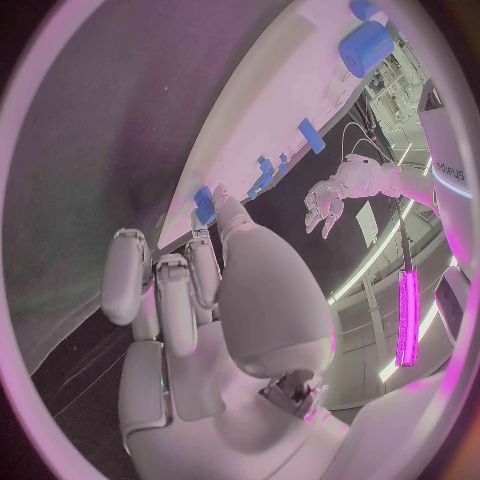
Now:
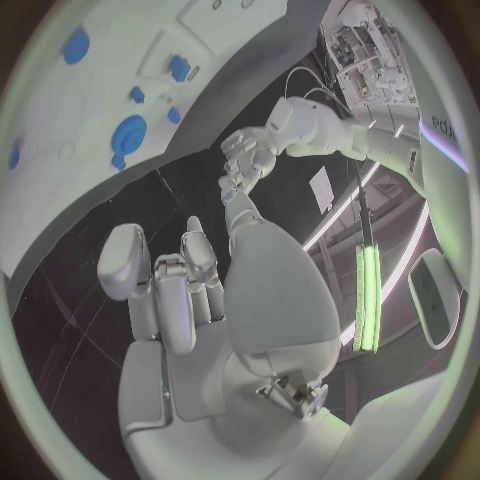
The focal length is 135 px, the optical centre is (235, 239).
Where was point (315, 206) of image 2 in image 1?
[361, 239]
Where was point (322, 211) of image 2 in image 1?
[368, 244]
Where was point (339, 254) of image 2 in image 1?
[383, 291]
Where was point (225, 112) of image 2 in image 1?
[295, 160]
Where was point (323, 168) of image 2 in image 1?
[367, 202]
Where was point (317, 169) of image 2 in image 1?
[363, 204]
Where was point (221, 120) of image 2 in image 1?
[290, 166]
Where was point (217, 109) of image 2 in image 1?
[293, 160]
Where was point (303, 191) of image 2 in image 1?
[350, 225]
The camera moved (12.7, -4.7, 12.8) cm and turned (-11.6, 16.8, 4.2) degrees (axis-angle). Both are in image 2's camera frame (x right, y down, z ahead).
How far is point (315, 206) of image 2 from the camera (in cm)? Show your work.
Same point in image 1: (361, 239)
Lens distortion: too large to triangulate
Depth ≈ 109.6 cm
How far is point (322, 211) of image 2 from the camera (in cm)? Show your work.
Same point in image 1: (368, 244)
Lens distortion: too large to triangulate
Depth ≈ 112.3 cm
